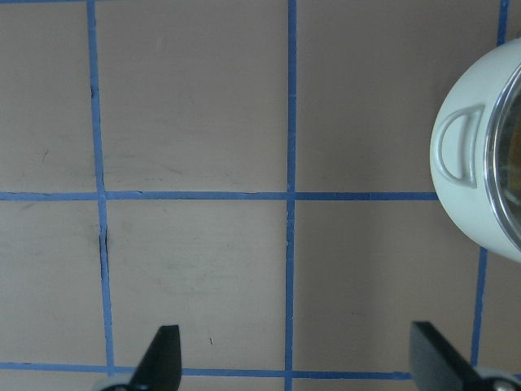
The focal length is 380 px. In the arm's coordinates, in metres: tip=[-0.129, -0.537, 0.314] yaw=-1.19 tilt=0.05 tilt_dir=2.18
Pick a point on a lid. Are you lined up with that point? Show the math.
Lid: pixel (503, 134)
Spot straight below the gripper: (285, 213)
Gap right in the picture ≈ 0.184 m
Gap up in the picture ≈ 0.088 m
Picture right, in the arm's axes = (cos(yaw), sin(yaw)) = (cos(-1.19), sin(-1.19)) = (0.372, -0.928)
Picture up, in the arm's axes = (-sin(yaw), cos(yaw)) = (0.928, 0.372)
Move = gap right × picture right + gap up × picture up = 0.184 × (0.372, -0.928) + 0.088 × (0.928, 0.372) = (0.150, -0.138) m
New position = tip + move = (-0.129, -0.537) + (0.150, -0.138) = (0.021, -0.675) m
Length of the move = √(0.150² + (-0.138)²) = 0.204 m
Lined up (within 0.02 m)? 0.204 ≥ 0.02, so no
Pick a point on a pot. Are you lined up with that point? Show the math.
Pot: pixel (476, 133)
Spot straight below the gripper: (285, 213)
Gap right in the picture ≈ 0.166 m
Gap up in the picture ≈ 0.090 m
Picture right, in the arm's axes = (cos(yaw), sin(yaw)) = (cos(-1.19), sin(-1.19)) = (0.372, -0.928)
Picture up, in the arm's axes = (-sin(yaw), cos(yaw)) = (0.928, 0.372)
Move = gap right × picture right + gap up × picture up = 0.166 × (0.372, -0.928) + 0.090 × (0.928, 0.372) = (0.145, -0.121) m
New position = tip + move = (-0.129, -0.537) + (0.145, -0.121) = (0.016, -0.658) m
Length of the move = √(0.145² + (-0.121)²) = 0.189 m
Lined up (within 0.02 m)? 0.189 ≥ 0.02, so no
